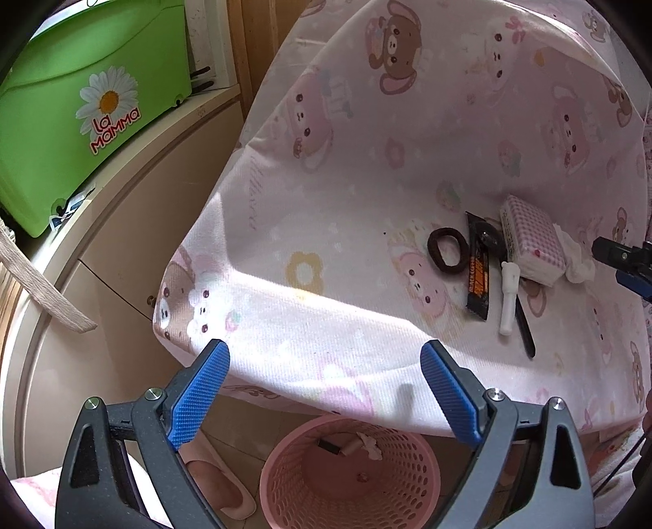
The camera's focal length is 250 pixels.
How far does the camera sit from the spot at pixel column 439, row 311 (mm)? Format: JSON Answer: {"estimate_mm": 146}
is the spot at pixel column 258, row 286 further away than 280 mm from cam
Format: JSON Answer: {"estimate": false}
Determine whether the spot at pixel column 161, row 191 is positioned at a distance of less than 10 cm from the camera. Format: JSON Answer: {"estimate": false}
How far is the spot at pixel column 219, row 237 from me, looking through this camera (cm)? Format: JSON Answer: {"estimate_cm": 15.6}
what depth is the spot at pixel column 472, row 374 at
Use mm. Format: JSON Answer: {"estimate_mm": 79}
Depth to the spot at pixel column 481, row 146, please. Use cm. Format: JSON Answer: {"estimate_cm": 17.6}
